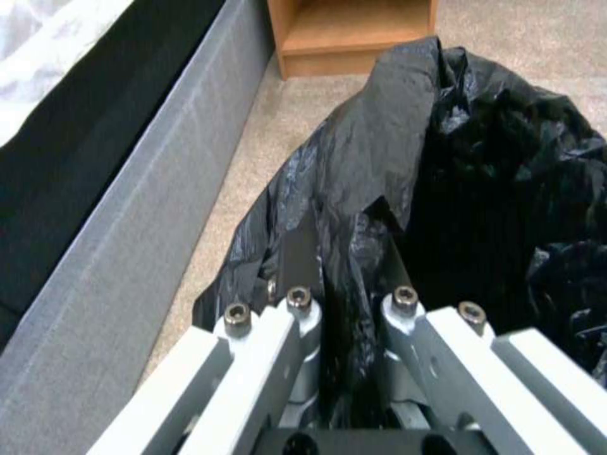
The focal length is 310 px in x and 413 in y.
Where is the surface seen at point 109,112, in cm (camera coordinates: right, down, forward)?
(-28.3, -12.7, 45.2)

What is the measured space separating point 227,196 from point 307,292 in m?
0.60

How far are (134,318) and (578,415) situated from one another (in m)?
0.52

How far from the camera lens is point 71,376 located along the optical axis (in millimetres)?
380

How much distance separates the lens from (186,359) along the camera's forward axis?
0.08 metres

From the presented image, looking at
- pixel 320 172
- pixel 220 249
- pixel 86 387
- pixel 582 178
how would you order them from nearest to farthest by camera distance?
pixel 320 172, pixel 582 178, pixel 86 387, pixel 220 249

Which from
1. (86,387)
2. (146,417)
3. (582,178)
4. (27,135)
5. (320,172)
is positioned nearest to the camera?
(146,417)

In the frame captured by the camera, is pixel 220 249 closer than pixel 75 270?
No

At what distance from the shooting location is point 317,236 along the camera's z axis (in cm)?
12.0

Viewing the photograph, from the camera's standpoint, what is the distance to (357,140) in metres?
0.13

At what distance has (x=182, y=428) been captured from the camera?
0.227ft

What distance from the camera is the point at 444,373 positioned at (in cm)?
7.6

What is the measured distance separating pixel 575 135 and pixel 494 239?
0.191ft

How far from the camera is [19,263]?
35.2cm

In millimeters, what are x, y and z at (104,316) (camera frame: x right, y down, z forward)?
(-270, 92, 419)

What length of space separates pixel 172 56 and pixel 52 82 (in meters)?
0.27

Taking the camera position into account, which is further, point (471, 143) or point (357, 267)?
point (471, 143)

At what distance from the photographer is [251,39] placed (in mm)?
799

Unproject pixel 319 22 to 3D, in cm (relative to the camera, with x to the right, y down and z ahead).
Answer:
(5.0, -42.8, 85.8)

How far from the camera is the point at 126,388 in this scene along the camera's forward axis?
0.46 meters

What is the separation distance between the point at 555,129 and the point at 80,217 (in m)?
0.51

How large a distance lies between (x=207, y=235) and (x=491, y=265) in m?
0.53

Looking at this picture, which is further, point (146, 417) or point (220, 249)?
point (220, 249)
